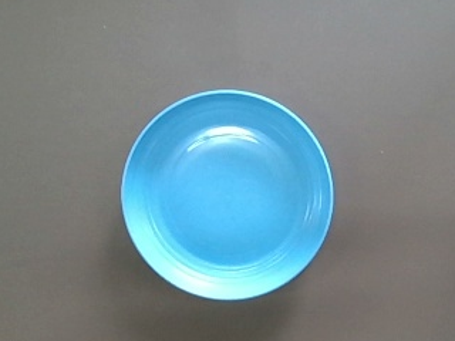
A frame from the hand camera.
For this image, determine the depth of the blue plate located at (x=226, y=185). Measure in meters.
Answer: Approximately 0.531 m.
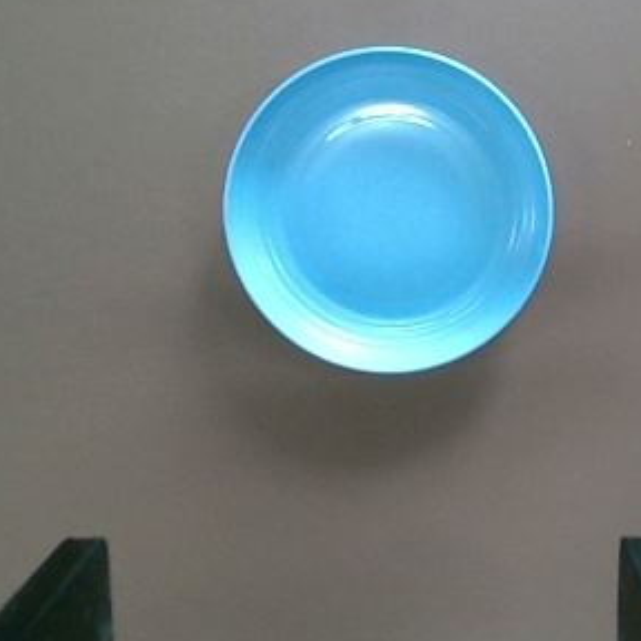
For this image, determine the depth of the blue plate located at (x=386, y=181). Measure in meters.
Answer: Approximately 0.534 m.
